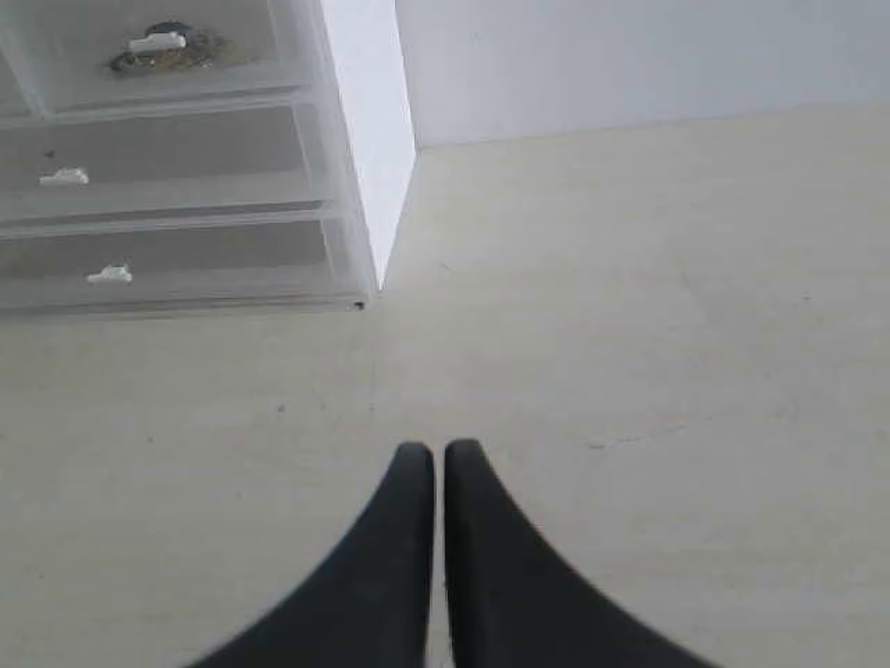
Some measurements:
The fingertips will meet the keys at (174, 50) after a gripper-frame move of six inches to the left, three inches up and thirteen inches forward.
